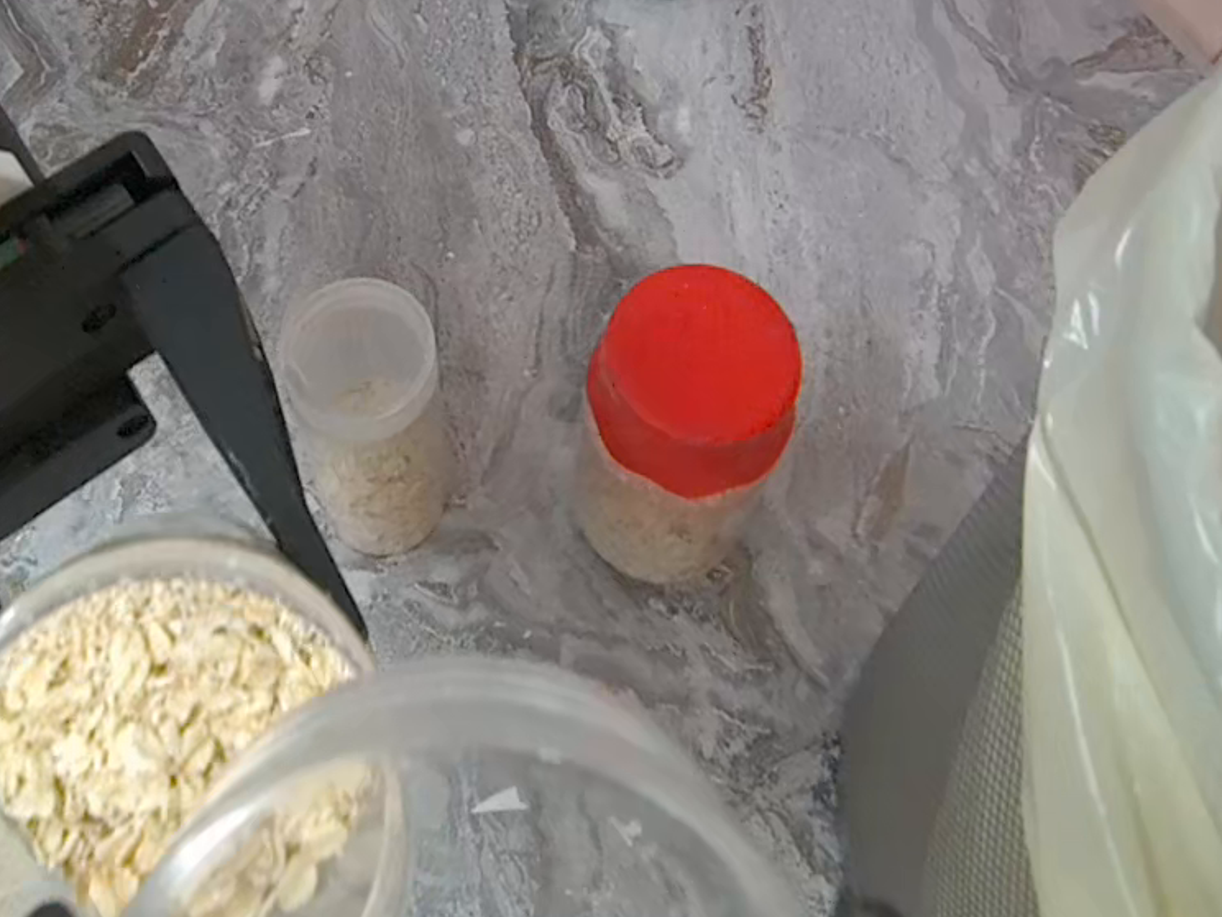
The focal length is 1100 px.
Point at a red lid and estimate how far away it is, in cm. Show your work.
Pixel: (693, 365)
Edges: (650, 478), (748, 281)
Apparent span = √((748 − 650)² + (478 − 281)²) = 220 px
Actual span ≈ 7.1 cm
Depth = focal length × actual span ÷ apparent span = 1100 × 7.1 ÷ 220 = 35.5 cm
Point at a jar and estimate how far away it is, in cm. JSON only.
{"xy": [355, 350], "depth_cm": 38.3}
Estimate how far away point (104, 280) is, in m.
0.21
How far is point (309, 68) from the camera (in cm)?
60.1
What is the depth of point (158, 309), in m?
0.21
